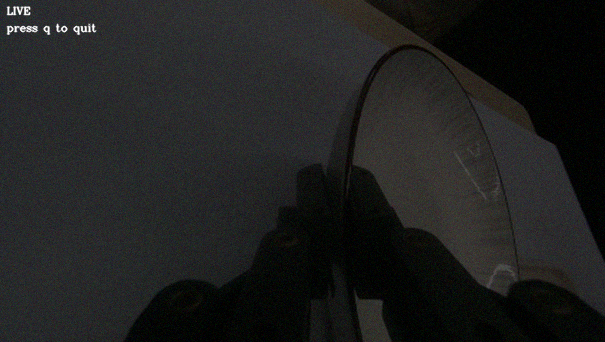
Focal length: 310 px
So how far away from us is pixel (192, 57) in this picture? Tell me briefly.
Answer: The range from the camera to pixel (192, 57) is 20.1cm.
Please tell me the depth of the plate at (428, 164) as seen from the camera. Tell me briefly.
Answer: The plate at (428, 164) sits 19.6cm from the camera.
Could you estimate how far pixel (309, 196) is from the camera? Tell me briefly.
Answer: The depth of pixel (309, 196) is 8.9cm.
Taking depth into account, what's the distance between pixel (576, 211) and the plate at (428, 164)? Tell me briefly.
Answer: Pixel (576, 211) and the plate at (428, 164) are 52.3cm apart.
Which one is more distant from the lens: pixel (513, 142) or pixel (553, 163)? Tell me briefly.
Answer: Looking at pixel (513, 142) and pixel (553, 163), the one further back is pixel (553, 163).
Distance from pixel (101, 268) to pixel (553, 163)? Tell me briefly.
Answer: The distance separating pixel (553, 163) and pixel (101, 268) is roughly 68.4cm.
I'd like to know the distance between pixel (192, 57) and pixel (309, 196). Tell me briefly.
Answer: Pixel (192, 57) and pixel (309, 196) are 15.7cm apart.
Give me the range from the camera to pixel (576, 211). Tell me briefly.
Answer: Pixel (576, 211) has a depth from the camera of 53.1cm.
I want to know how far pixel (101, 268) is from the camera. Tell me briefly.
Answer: Relative to the camera, pixel (101, 268) sits at a depth of 13.6cm.
